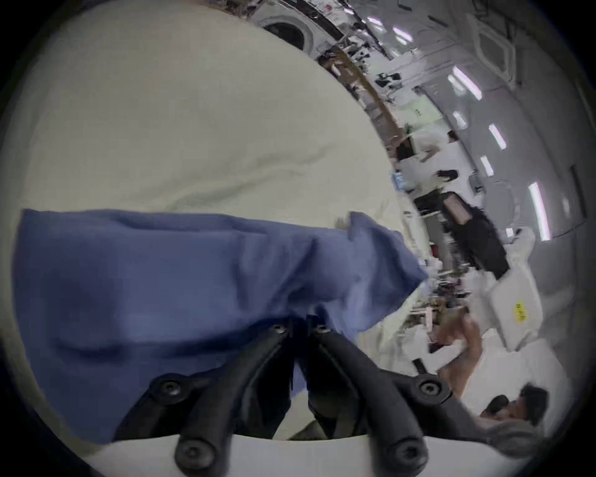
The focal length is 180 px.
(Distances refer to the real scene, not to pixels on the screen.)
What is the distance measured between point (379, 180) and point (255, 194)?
442 mm

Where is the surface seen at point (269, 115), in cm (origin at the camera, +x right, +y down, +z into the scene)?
(-3.4, -14.9, 17.9)

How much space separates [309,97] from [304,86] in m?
0.052

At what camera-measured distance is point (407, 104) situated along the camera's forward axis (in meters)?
3.434

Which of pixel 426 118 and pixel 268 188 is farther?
pixel 426 118

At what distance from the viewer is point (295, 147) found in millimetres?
197

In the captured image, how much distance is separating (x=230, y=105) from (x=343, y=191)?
0.195 metres

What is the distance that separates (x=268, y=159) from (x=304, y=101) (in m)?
0.215

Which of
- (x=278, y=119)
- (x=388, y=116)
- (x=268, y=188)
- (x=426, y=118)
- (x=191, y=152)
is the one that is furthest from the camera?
(x=426, y=118)

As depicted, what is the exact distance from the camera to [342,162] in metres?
0.290

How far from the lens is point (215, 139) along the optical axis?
121mm

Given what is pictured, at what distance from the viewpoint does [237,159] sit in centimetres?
13.4

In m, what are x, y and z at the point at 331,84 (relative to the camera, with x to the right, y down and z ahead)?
(0.138, -0.652, 0.548)

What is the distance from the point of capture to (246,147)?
0.142m

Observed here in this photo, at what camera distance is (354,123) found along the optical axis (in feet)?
1.652

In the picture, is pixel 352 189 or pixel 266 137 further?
pixel 352 189

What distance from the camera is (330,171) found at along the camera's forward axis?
0.245 m

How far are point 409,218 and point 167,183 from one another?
695mm

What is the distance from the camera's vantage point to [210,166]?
0.115 metres

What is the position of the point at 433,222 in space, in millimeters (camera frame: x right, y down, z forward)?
(2570, -309, 2721)

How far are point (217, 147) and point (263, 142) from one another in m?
0.053

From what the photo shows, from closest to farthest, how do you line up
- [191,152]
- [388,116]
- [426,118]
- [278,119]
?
[191,152] → [278,119] → [388,116] → [426,118]

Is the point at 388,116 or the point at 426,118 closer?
the point at 388,116
